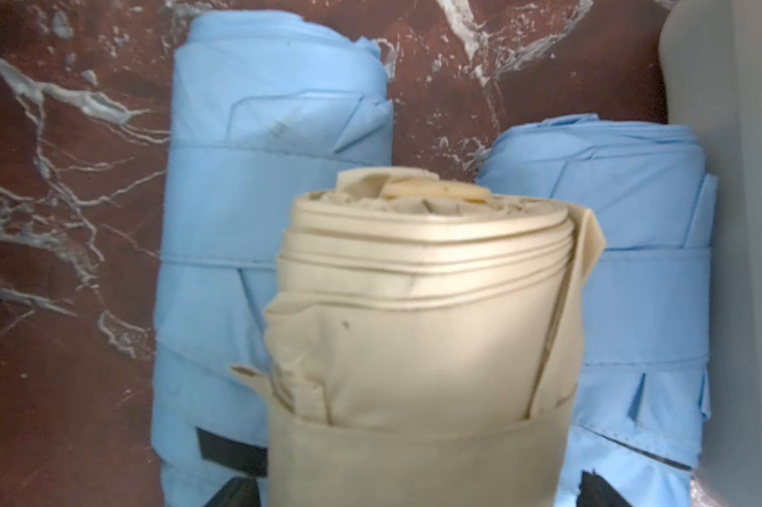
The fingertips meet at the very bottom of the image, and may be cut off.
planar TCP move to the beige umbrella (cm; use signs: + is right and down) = 0.2, -5.0
